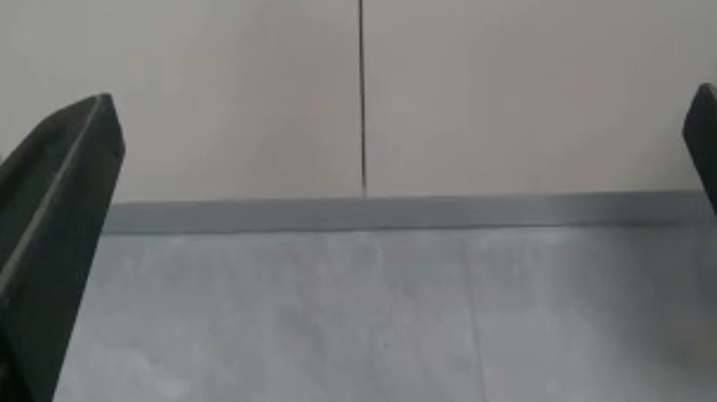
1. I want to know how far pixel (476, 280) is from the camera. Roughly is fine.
about 969 millimeters
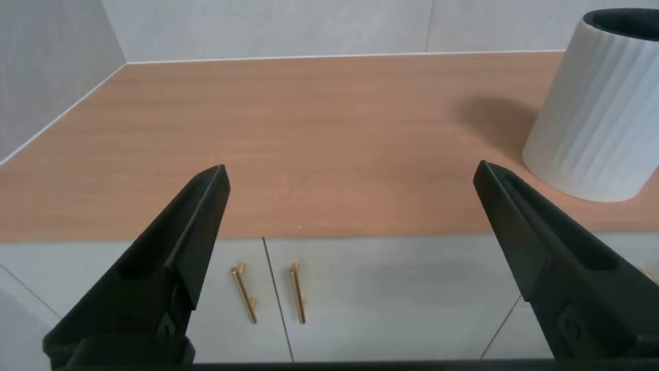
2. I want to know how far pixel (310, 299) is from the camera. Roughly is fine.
about 530 millimeters
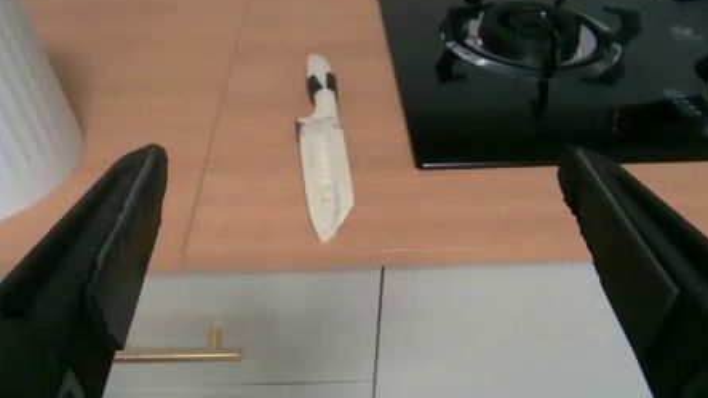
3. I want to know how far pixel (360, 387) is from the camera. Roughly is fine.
about 606 millimeters
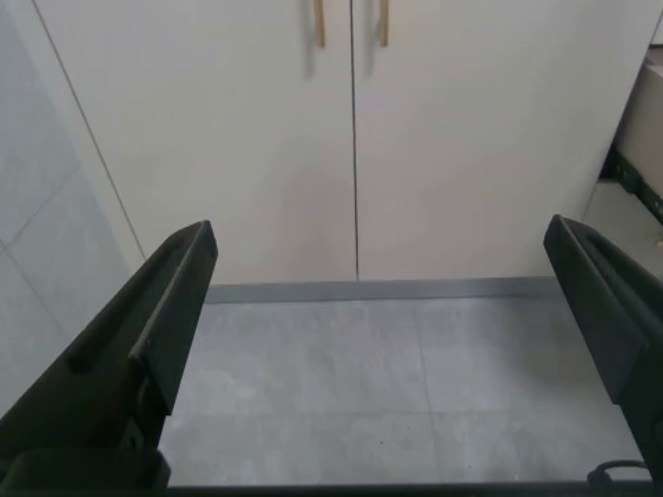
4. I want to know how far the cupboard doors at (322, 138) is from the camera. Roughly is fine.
about 697 millimeters
